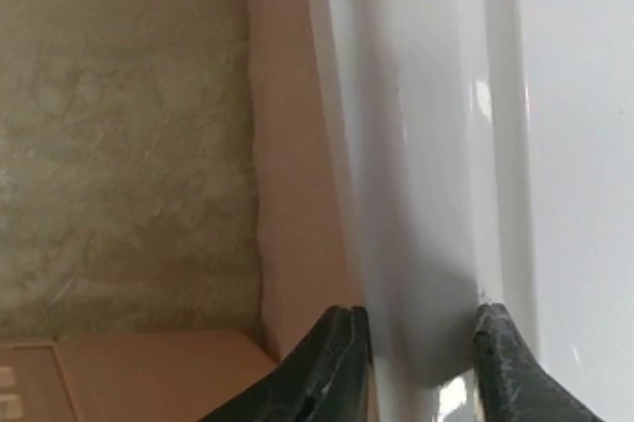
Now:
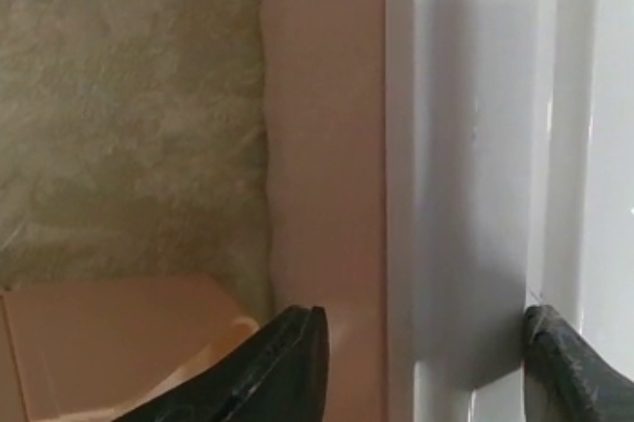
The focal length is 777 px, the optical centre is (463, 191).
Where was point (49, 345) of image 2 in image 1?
[101, 393]
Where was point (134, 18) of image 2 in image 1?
[186, 92]
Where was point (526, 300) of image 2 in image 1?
moved
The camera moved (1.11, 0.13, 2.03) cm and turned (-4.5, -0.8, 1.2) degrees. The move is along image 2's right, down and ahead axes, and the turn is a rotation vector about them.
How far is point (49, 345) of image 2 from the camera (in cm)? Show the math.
In image 1: (101, 393)
Lens distortion: small
Without the rotation = (101, 393) rotated by (4.5, 0.8, -1.2) degrees = (124, 335)
Parallax in x = 124 - 49 = 75 px
Pixels from centre = 124 - 463 = -339 px
Depth = (focal length × move right - pixels from centre × move ahead) / parallax = (777 × 1.11 - (-339) × 2.03) / 75 = (862.47 - (-688.17)) / 75 = 1550.64 / 75 = 20.7 cm
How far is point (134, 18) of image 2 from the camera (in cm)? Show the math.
In image 1: (186, 92)
Lens distortion: small
Without the rotation = (186, 92) rotated by (4.5, 0.8, -1.2) degrees = (192, 36)
Parallax in x = 192 - 134 = 58 px
Pixels from centre = 192 - 463 = -271 px
Depth = (focal length × move right - pixels from centre × move ahead) / parallax = (777 × 1.11 - (-271) × 2.03) / 58 = (862.47 - (-550.13)) / 58 = 1412.6 / 58 = 24.4 cm
